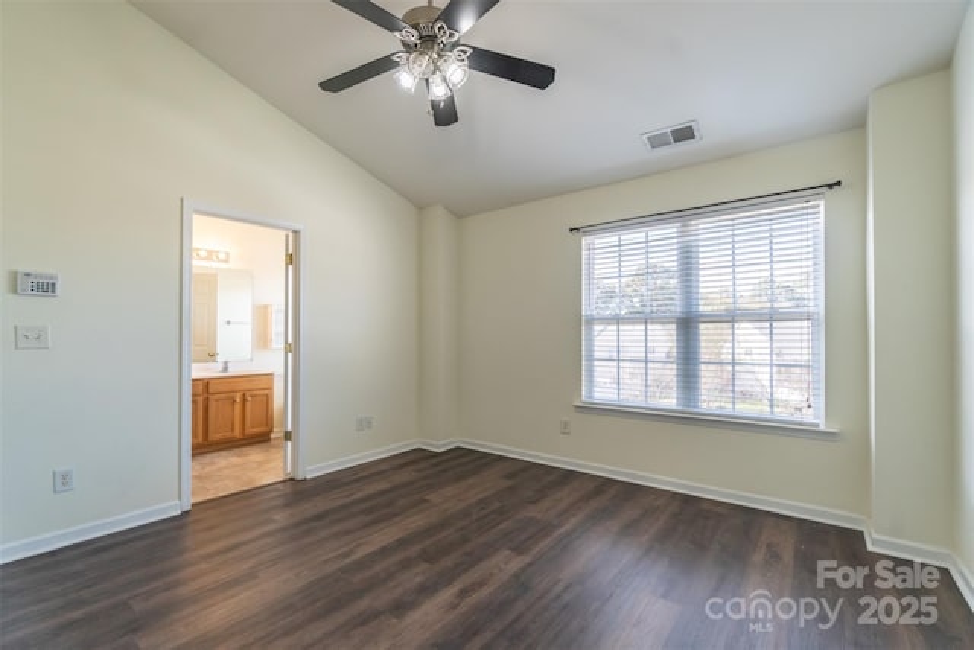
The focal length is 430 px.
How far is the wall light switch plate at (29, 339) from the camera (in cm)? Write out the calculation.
Opposite edges: (14, 337), (49, 337)
Physical size ≈ 19.9 cm
Size in the image = 49 - 14 = 35 px
Depth = focal length * physical size / size in the image = 430 * 19.9 / 35 = 244.5 cm
